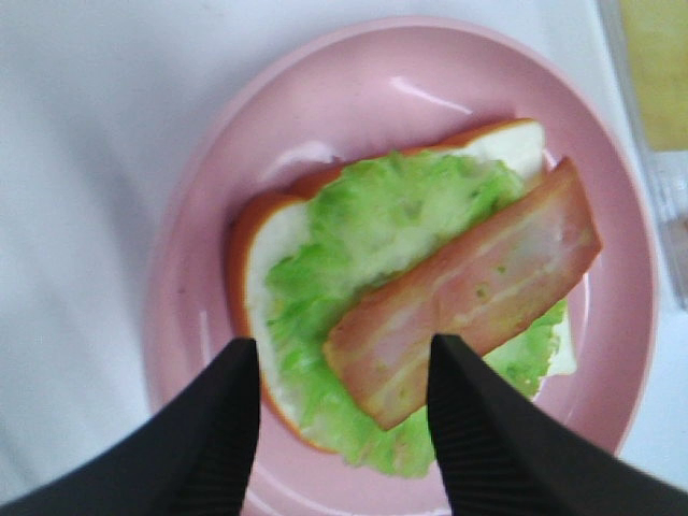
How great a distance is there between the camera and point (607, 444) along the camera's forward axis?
22.7cm

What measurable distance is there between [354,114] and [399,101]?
0.063ft

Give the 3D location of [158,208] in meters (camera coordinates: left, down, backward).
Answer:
(0.059, -0.009, -0.172)

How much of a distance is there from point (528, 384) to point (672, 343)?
13.5 cm

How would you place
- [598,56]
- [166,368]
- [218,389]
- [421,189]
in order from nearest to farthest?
[218,389], [166,368], [421,189], [598,56]

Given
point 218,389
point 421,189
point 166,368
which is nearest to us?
point 218,389

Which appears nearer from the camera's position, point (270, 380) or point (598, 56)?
point (270, 380)

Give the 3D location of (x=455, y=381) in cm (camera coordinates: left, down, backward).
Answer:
(-2.1, 2.7, -9.9)

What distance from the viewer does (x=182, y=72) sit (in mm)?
172

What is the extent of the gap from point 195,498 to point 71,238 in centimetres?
11.5

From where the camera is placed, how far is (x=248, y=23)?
0.18 metres

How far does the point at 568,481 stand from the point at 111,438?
0.15m

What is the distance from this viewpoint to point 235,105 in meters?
0.15

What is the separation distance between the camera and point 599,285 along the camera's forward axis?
23.5 centimetres

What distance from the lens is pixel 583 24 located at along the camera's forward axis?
25.0cm

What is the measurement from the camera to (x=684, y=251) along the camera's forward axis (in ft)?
0.90

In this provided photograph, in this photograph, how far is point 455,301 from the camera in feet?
0.59

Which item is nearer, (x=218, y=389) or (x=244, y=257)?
(x=218, y=389)

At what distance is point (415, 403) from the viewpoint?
180 mm

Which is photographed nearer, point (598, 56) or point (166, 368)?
point (166, 368)

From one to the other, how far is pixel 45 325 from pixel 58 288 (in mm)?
12

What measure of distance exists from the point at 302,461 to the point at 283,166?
0.11 meters

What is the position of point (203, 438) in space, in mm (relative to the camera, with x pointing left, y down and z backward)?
(20, 30, -78)
